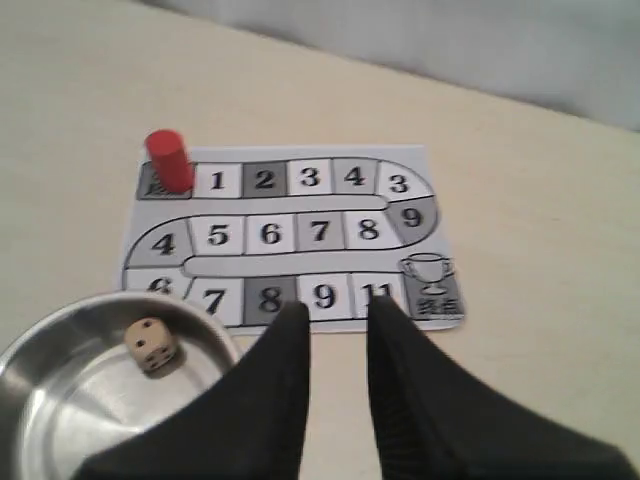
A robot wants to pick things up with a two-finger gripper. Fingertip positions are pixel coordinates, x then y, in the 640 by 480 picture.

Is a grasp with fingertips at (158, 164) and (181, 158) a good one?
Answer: No

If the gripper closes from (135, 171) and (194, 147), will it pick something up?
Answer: Yes

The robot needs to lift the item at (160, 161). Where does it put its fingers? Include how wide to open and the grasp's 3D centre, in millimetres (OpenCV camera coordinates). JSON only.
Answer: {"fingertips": [[140, 172], [199, 158]], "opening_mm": 55, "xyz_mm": [-141, -52, 469]}

